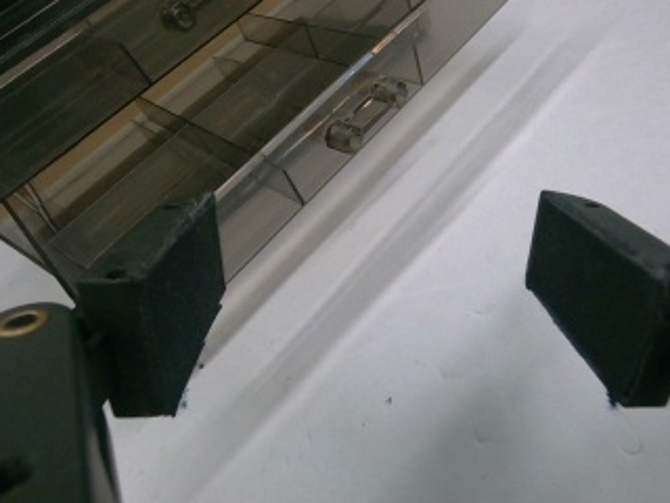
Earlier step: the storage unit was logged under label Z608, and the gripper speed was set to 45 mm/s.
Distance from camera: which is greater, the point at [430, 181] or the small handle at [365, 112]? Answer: Farther: the point at [430, 181]
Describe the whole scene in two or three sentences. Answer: Two dark gripper fingers are held apart above a pale, smooth surface. Behind them is a see-through, smoky-tinted drawer unit with divided compartments and small clear handles. Soft streaks of shadow or reflection run diagonally across the surface.
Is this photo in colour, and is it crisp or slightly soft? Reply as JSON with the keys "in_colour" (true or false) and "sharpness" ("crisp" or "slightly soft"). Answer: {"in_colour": true, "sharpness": "slightly soft"}
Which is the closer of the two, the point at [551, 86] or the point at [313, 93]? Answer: Should be the point at [551, 86].
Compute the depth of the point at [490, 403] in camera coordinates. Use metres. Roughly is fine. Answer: Maybe 0.13 meters.
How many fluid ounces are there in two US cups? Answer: There are 16 US fluid ounces in two US cups.
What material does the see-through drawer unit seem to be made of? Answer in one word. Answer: Plastic
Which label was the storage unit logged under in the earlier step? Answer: The storage unit was logged under label Z608.
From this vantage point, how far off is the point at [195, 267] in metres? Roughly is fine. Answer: Somewhere near 0.09 meters.
